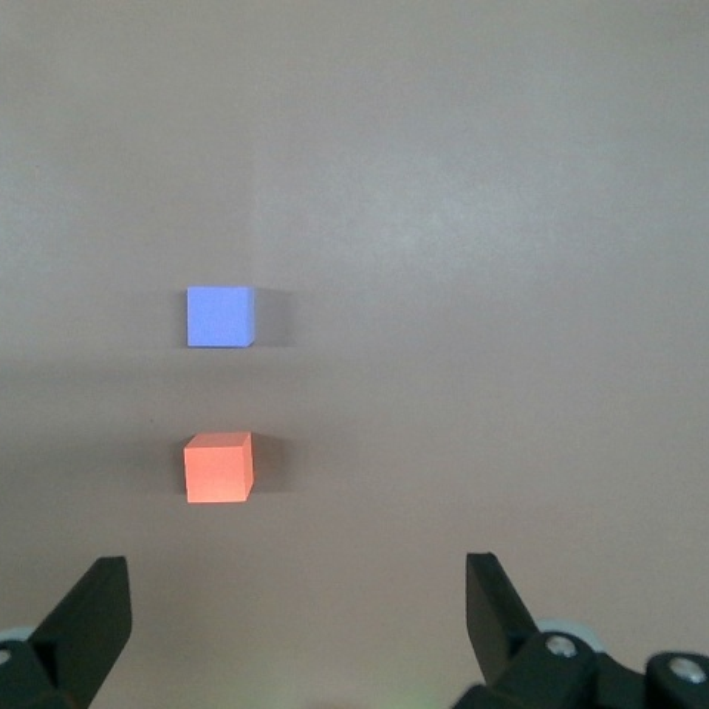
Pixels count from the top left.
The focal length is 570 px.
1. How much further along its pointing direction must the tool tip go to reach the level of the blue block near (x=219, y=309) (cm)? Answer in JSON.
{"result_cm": 42.0}
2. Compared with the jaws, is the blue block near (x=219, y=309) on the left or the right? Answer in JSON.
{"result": "left"}
